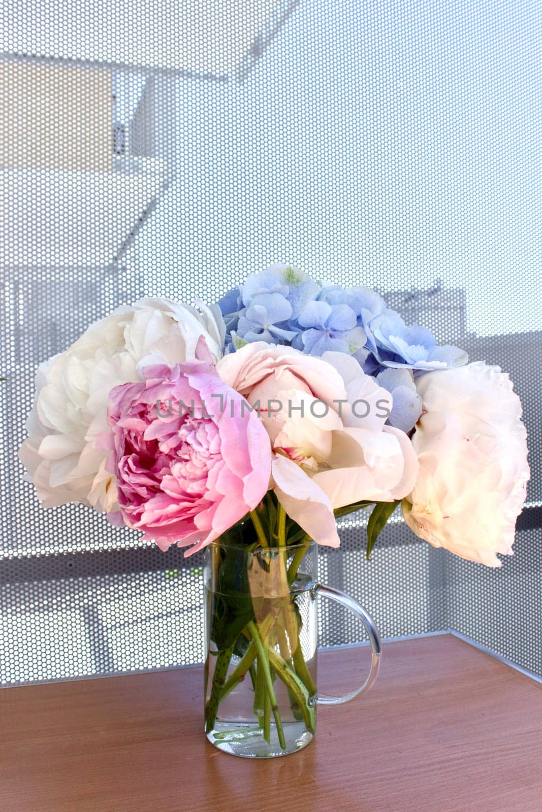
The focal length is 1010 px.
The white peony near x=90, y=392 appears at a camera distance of 62.9 centimeters.
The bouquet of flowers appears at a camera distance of 61.4 centimeters.
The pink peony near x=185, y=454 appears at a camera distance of 56.4 centimeters.
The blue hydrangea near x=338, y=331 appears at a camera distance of 67.9 centimeters.
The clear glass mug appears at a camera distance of 69.5 centimeters.
